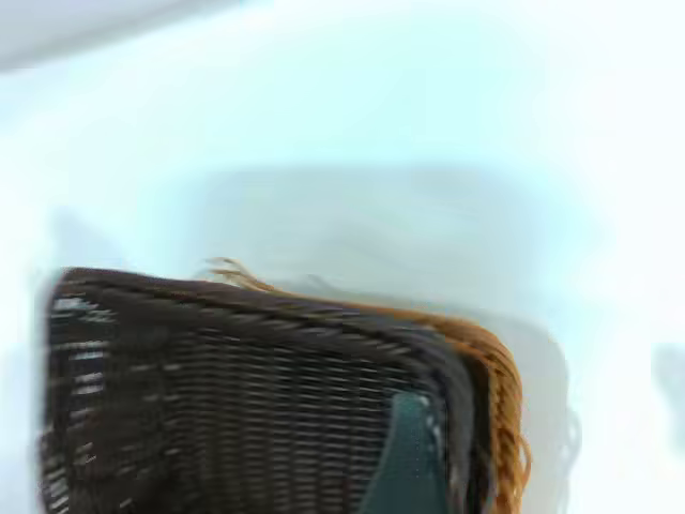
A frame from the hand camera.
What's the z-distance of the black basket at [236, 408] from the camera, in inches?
19.1 inches
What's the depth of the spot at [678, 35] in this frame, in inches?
14.5 inches
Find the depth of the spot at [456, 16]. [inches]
17.6 inches
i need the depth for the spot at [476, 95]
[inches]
17.0 inches
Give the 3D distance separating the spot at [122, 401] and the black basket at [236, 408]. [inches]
3.5 inches
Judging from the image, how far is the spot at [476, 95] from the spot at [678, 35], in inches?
4.7 inches
